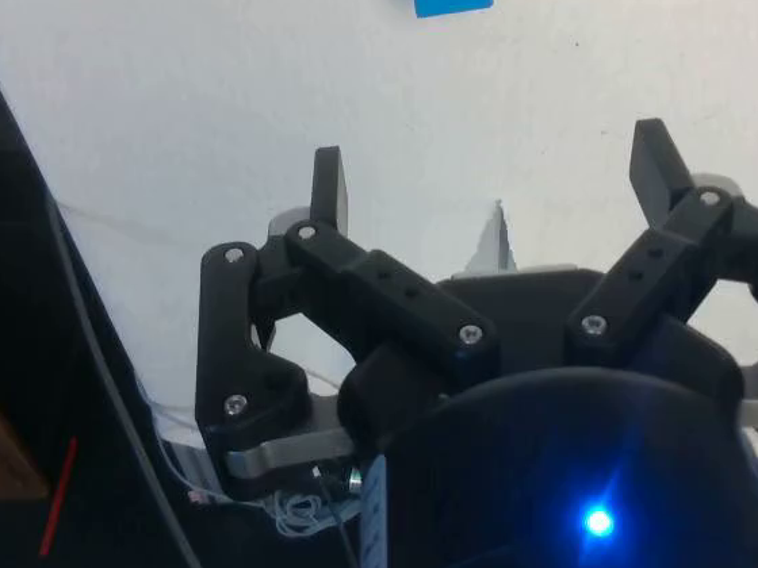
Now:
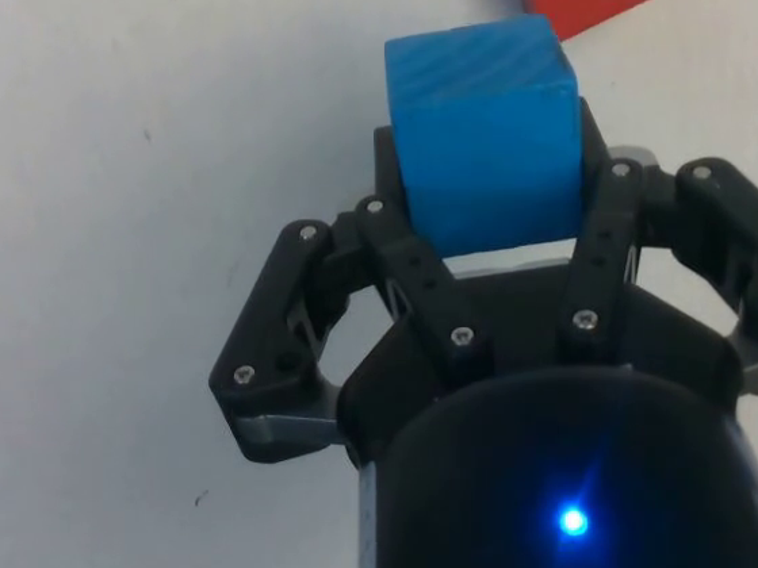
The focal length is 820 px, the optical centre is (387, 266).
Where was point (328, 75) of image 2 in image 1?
out of view
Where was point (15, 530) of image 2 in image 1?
[171, 163]
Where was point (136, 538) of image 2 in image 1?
[264, 187]
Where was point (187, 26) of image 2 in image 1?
out of view
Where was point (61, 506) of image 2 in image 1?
[214, 149]
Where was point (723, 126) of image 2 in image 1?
out of view
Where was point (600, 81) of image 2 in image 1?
out of view
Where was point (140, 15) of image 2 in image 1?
out of view
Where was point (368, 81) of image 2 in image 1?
out of view
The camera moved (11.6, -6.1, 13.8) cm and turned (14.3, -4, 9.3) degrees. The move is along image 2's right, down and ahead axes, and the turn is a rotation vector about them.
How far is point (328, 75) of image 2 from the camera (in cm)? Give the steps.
Match in image 1: out of view, so can't triangulate
Estimated depth ≈ 38.4 cm
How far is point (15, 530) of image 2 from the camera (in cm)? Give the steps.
Match in image 1: (171, 163)
Lens distortion: small
Without the rotation = (171, 163) rotated by (-14.3, 4, -9.3) degrees = (233, 399)
Parallax in x = 233 - 15 = 218 px
Pixels from centre = 233 - 387 = -154 px
Depth = (focal length · move right - pixels from centre · move ahead) / parallax = (820 · 11.6 - (-154) · 13.8) / 218 = (9512 - (-2125.2)) / 218 = 11637.2 / 218 = 53.4 cm
